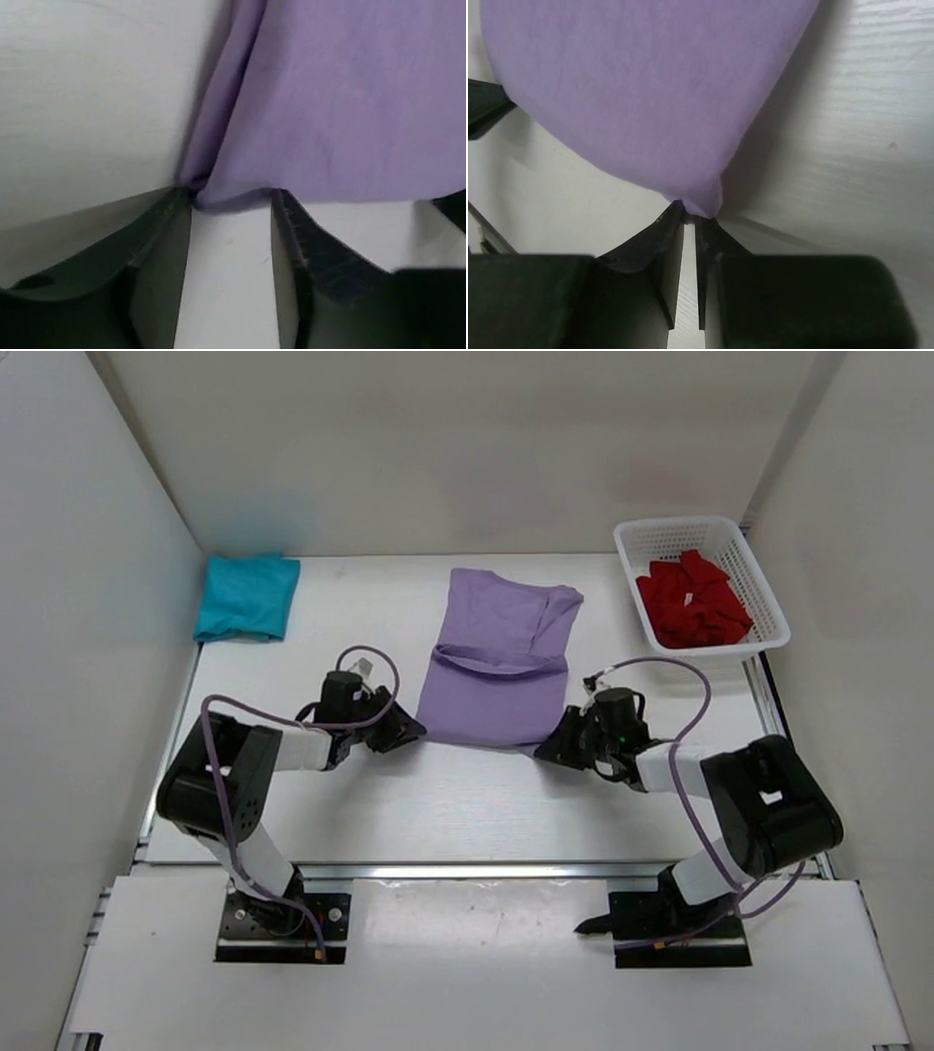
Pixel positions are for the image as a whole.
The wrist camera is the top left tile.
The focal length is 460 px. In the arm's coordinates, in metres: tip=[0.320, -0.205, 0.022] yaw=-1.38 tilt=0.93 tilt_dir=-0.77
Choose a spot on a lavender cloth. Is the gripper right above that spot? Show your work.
Lavender cloth: at (382, 39)
Where the gripper would land: (225, 196)
Error right in the image ~ 0.087 m
Error up in the image ~ 0.040 m
Image right, in the arm's axes = (cos(yaw), sin(yaw)) = (cos(-1.38), sin(-1.38)) = (0.190, -0.982)
Image up, in the arm's axes = (-sin(yaw), cos(yaw)) = (0.982, 0.190)
Move = error right * image right + error up * image up = 0.087 * (0.190, -0.982) + 0.040 * (0.982, 0.190) = (0.056, -0.078) m
New position = tip + move = (0.320, -0.205) + (0.056, -0.078) = (0.376, -0.283) m
Length of the move = sqrt(0.056**2 + (-0.078)**2) = 0.096 m
Lined up (within 0.02 m)? 0.096 >= 0.02, so no
